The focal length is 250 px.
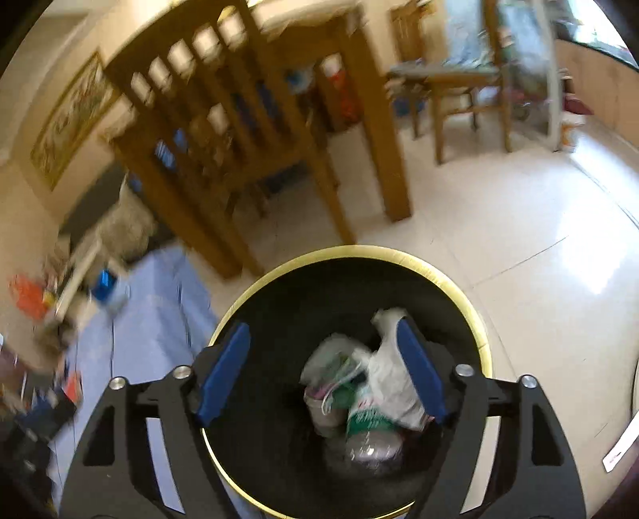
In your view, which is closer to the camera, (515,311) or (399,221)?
(515,311)

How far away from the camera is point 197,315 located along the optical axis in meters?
0.33

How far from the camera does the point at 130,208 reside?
1.25 m

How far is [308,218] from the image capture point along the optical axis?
3.513 ft

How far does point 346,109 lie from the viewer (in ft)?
5.42

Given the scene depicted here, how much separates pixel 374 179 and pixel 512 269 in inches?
29.09

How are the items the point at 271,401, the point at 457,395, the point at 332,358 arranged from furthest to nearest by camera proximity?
1. the point at 332,358
2. the point at 271,401
3. the point at 457,395

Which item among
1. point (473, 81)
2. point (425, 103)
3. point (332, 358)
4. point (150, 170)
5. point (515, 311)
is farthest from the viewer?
point (425, 103)

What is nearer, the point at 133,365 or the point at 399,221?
the point at 133,365

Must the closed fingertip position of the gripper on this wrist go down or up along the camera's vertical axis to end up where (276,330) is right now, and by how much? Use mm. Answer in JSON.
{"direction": "down", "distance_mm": 50}

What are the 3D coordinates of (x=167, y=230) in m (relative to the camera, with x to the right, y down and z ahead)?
(-1.055, -0.188, 1.438)

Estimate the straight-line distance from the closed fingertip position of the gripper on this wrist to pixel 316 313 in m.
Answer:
0.17

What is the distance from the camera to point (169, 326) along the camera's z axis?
24.1cm

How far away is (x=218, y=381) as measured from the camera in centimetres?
7.6

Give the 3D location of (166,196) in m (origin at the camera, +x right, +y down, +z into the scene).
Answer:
(-0.511, -0.200, 0.672)

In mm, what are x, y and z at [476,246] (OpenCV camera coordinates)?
(486, -34, 666)

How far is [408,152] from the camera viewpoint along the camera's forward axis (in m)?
1.17

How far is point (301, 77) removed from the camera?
4.273 feet

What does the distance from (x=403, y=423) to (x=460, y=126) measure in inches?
63.64

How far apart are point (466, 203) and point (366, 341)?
0.76 meters

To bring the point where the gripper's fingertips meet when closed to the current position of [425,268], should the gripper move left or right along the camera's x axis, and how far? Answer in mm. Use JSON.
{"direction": "right", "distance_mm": 83}

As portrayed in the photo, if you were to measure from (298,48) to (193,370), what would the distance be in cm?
66.6

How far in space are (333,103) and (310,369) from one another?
181.0cm

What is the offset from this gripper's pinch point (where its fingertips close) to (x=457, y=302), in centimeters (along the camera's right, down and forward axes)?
(9.8, -0.3, 3.0)

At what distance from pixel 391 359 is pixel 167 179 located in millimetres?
792

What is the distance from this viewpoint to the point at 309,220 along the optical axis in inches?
41.85

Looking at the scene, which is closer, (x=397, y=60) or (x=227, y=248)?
(x=227, y=248)
